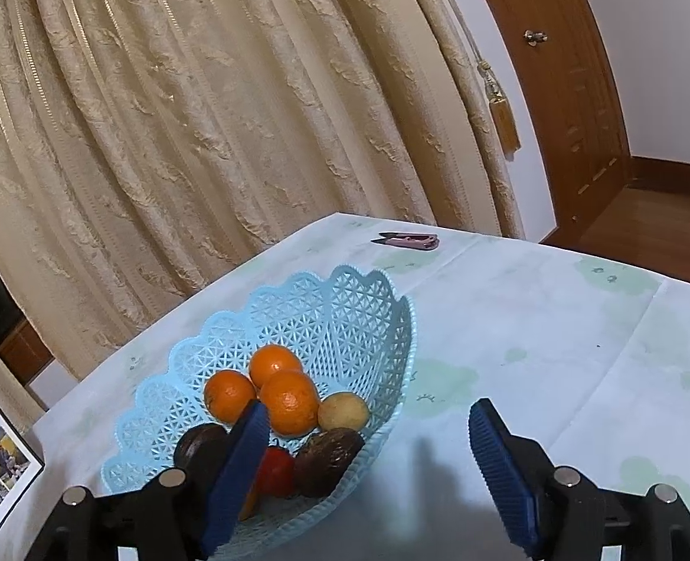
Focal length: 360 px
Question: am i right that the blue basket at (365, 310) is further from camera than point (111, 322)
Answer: Nope.

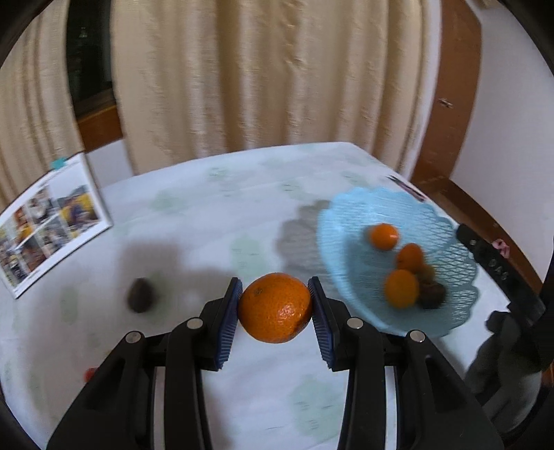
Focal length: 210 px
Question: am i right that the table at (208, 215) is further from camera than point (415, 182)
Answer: Nope.

